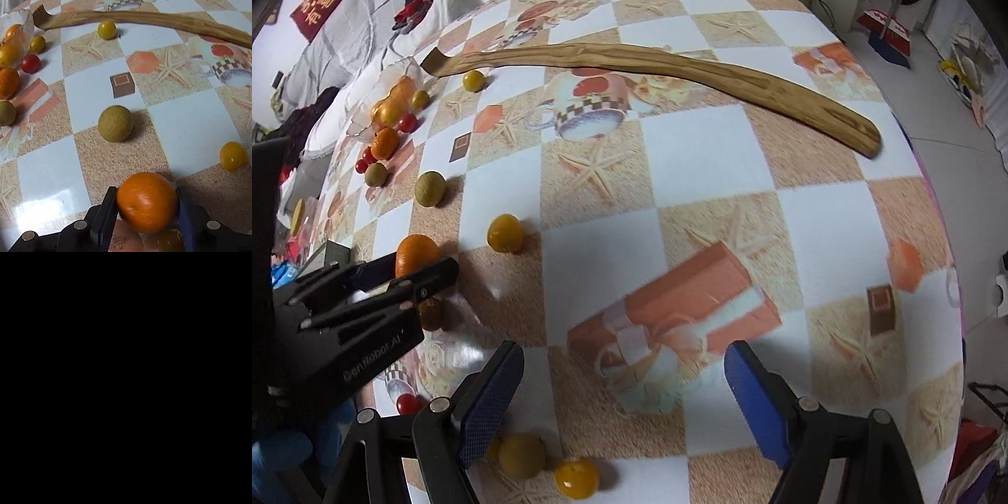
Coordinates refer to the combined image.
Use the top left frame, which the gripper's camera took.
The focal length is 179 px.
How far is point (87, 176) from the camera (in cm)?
13.2
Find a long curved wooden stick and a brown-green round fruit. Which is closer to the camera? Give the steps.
Long curved wooden stick: at (188, 28), depth ≈ 16.7 cm
Brown-green round fruit: at (115, 123), depth ≈ 12.0 cm
Depths: 12.0 < 16.7
Answer: brown-green round fruit
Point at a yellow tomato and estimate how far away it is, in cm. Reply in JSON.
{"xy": [233, 156], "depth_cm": 11.7}
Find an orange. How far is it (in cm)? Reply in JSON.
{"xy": [147, 202], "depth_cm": 9.5}
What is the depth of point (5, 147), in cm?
14.1
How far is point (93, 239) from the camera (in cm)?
7.2
